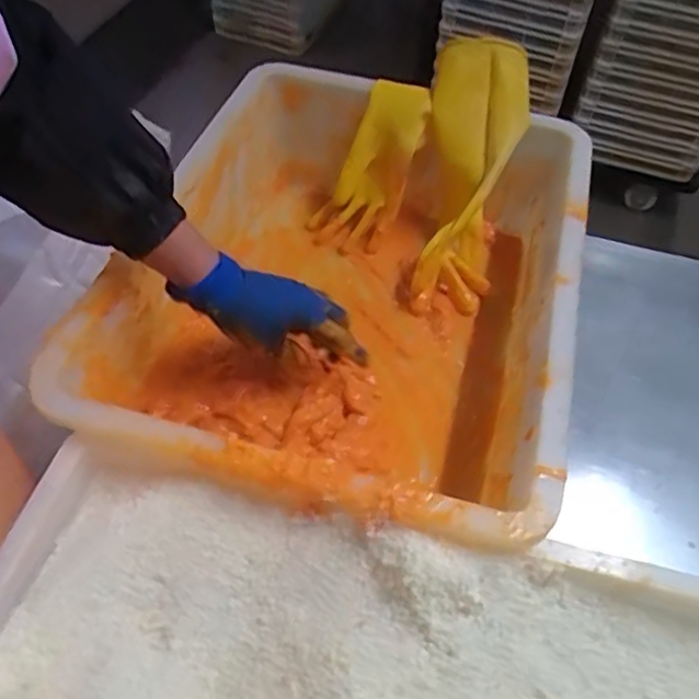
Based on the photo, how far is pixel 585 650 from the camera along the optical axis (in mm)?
446

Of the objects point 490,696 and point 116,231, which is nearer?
point 490,696

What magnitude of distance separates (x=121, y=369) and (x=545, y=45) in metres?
1.67

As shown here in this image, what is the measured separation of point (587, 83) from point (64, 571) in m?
1.92

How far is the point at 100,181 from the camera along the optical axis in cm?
45.4

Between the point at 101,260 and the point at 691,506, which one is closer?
the point at 691,506

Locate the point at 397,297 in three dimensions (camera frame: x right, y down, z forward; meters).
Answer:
(0.054, -0.059, 0.767)

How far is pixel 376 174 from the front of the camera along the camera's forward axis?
2.570 ft

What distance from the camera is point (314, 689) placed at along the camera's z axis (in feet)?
1.39

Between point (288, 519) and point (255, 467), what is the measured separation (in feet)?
0.15

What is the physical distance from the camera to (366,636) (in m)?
0.43

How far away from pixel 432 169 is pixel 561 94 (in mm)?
1398

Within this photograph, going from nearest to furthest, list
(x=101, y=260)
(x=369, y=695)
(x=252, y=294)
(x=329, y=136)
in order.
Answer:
(x=369, y=695)
(x=252, y=294)
(x=101, y=260)
(x=329, y=136)

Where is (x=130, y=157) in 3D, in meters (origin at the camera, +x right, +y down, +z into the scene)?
(-0.150, -0.132, 0.463)

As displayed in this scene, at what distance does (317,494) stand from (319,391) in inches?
6.78

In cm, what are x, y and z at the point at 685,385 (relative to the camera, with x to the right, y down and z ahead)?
(34.2, 3.6, 68.7)

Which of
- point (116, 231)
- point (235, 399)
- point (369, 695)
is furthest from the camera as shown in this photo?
point (235, 399)

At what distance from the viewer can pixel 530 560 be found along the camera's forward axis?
0.44 meters

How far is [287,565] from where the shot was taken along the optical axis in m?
0.45

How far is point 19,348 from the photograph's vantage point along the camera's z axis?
2.083ft

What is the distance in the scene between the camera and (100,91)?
1.480 feet

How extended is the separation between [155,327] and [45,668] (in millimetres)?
292

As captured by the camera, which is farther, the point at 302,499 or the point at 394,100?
the point at 394,100
